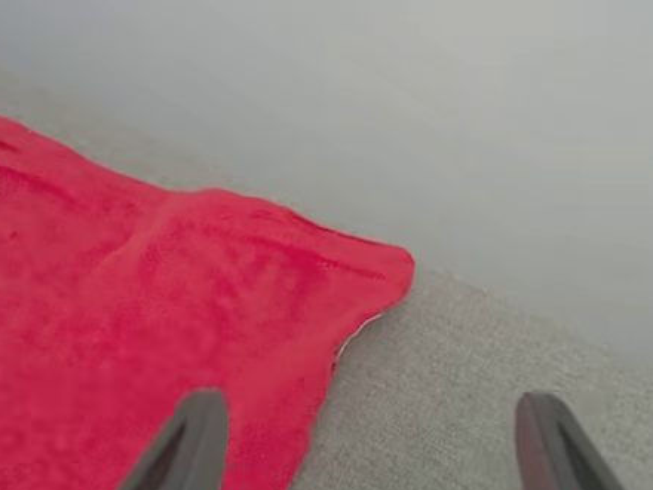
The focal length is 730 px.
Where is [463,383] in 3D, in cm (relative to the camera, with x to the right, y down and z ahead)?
(5.1, 5.2, 26.8)

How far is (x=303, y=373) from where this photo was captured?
10.06 inches

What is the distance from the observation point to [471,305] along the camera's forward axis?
0.295 m

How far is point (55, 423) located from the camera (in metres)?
0.240

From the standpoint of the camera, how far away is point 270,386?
253mm

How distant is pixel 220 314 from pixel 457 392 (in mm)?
92

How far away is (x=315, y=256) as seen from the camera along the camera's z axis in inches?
11.27

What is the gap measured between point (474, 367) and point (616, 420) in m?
0.056

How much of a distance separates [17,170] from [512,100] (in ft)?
0.849

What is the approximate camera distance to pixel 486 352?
10.99 inches

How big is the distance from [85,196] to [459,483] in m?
0.182

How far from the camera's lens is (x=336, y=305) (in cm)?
27.8

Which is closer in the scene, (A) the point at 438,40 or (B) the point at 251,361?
(B) the point at 251,361

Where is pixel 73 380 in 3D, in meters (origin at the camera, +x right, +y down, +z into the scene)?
(-0.086, 0.047, 0.251)

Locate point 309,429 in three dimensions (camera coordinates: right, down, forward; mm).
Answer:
(-6, 62, 243)

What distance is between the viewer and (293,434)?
241mm

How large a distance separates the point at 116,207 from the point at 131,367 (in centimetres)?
7.4

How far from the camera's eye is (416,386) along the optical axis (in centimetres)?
26.4

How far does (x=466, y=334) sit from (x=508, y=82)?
178 mm
